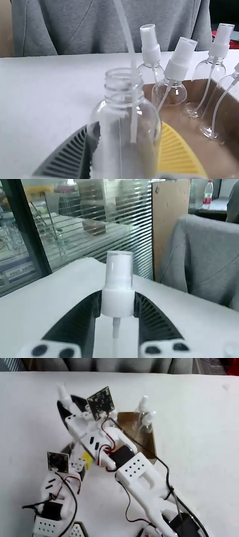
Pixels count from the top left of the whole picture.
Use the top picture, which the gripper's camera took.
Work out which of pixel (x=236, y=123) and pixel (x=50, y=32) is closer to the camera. pixel (x=236, y=123)
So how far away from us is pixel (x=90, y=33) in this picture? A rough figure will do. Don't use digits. four hundred sixty-six millimetres
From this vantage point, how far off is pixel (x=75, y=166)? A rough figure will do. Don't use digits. one hundred six millimetres
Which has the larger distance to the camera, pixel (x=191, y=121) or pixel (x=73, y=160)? pixel (x=191, y=121)
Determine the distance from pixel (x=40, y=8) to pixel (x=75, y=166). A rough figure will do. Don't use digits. four hundred twenty-one millimetres
